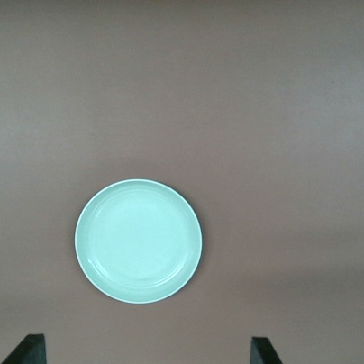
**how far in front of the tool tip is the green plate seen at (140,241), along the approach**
16 inches

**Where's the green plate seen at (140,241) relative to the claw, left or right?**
Left

